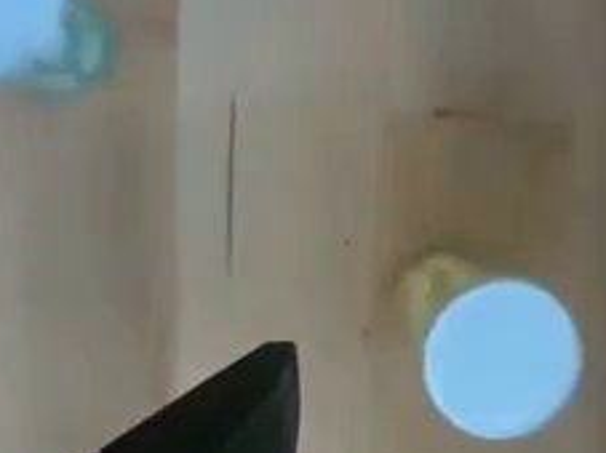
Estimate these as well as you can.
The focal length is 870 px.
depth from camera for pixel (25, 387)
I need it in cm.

Close to 19.4 cm.

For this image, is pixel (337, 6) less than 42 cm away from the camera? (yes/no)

yes

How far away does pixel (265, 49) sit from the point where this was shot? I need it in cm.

Looks like 18.9 cm.

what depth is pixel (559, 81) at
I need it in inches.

Its depth is about 7.5 in.

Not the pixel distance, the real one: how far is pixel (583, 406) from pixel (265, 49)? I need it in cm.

Just about 10.8 cm.

